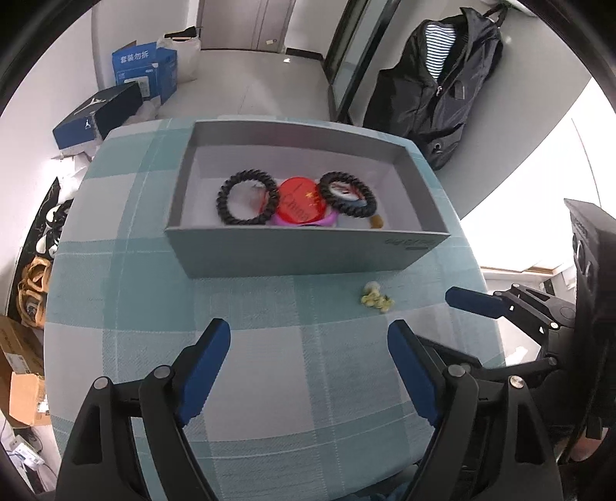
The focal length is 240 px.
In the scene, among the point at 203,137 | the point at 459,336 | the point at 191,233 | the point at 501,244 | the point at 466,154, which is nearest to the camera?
the point at 191,233

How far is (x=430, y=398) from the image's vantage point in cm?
6.1

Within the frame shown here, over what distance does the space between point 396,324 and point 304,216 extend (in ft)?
0.36

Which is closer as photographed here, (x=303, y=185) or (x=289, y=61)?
(x=303, y=185)

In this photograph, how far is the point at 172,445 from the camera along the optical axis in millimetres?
40

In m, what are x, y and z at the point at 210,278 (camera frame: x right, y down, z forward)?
(-0.067, 0.011, 0.154)

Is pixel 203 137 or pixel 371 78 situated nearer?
pixel 203 137

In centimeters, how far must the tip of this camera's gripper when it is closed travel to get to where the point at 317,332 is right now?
3.2

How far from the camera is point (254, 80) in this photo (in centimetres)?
113.3

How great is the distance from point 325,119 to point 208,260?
119.3cm

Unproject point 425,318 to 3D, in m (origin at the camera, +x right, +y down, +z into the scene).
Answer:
(0.102, 0.049, 0.184)

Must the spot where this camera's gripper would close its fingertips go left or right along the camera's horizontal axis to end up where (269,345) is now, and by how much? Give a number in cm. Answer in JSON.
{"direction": "left", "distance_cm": 2.5}

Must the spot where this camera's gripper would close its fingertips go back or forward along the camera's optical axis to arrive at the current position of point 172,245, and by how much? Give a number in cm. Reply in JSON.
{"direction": "back", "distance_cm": 2.2}

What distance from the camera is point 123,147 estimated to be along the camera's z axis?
0.589 feet

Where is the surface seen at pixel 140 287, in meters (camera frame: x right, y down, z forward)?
(-0.117, 0.018, 0.136)

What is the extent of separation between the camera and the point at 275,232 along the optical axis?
0.12m

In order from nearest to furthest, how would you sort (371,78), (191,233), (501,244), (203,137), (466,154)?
(191,233), (203,137), (466,154), (501,244), (371,78)

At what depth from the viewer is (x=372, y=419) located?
139 millimetres

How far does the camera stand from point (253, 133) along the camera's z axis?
15.6 cm

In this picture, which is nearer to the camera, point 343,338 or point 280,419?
point 280,419

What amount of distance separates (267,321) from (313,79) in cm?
179.3

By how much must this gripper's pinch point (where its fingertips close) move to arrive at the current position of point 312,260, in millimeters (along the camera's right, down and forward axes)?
(3, -36, 22)

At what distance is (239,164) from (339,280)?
0.12 metres

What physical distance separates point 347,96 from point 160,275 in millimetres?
991

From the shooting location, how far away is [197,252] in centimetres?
12.0

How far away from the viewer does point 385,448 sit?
5.09 inches

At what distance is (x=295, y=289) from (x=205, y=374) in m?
0.10
